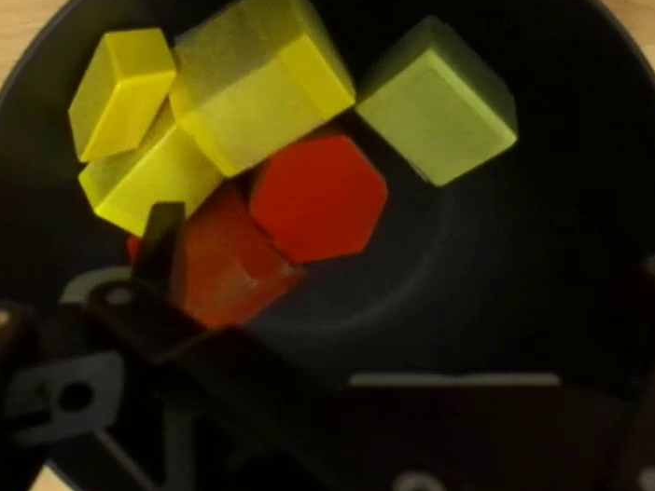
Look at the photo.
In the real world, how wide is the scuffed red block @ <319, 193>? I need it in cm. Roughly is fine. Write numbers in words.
three centimetres
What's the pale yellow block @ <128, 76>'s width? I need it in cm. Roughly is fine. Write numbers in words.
two centimetres
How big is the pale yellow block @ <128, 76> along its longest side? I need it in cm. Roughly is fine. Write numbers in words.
four centimetres
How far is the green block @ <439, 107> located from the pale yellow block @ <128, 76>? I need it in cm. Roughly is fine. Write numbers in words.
eight centimetres
